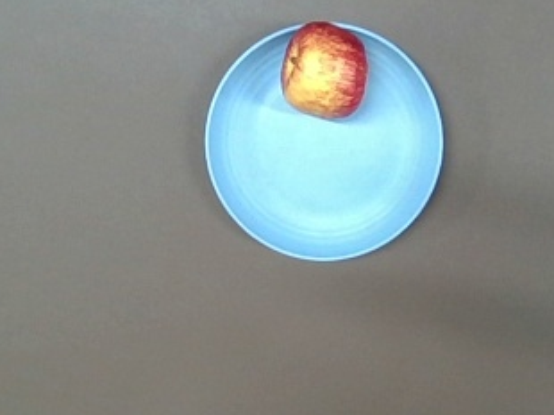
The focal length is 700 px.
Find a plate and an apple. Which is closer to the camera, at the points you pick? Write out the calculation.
Plate: at (333, 179), depth ≈ 61.1 cm
Apple: at (326, 70), depth ≈ 53.2 cm
Compare the depths: 53.2 < 61.1
Answer: apple
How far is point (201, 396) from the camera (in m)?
0.667
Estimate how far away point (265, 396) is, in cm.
66.3
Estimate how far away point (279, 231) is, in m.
0.618
